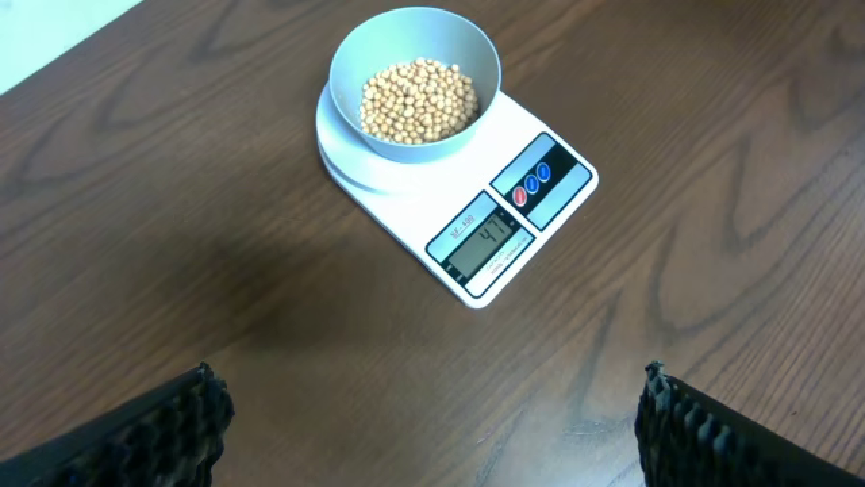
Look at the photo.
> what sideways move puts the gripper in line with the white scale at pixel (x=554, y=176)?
9.5 centimeters to the right
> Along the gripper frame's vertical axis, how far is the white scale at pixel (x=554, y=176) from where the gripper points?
3.4 centimeters down
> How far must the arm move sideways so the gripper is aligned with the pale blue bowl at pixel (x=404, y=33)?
2.4 centimeters to the left
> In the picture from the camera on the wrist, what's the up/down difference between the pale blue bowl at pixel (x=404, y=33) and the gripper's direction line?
7.0 centimeters up
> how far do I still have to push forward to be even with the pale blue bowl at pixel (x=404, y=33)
30.5 centimeters
